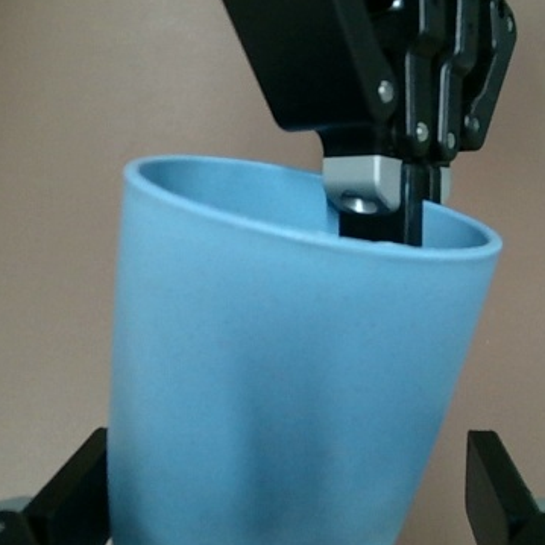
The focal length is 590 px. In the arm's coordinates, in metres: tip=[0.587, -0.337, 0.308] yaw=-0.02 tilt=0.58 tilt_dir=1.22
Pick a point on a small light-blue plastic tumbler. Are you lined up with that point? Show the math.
Small light-blue plastic tumbler: at (290, 352)
Going straight down, the gripper lands at: (300, 441)
Gap right in the image ≈ -0.010 m
Gap up in the image ≈ 0.010 m
Image right, in the arm's axes = (cos(yaw), sin(yaw)) = (cos(-0.02), sin(-0.02)) = (1.000, -0.020)
Image up, in the arm's axes = (-sin(yaw), cos(yaw)) = (0.020, 1.000)
Move = gap right * image right + gap up * image up = -0.010 * (1.000, -0.020) + 0.010 * (0.020, 1.000) = (-0.010, 0.010) m
Goal = tip + move = (0.587, -0.337) + (-0.010, 0.010) = (0.577, -0.327) m
Distance to move = sqrt((-0.010)^2 + 0.010^2) = 0.014 m
Lined up (within 0.02 m)? 0.014 < 0.02, so yes
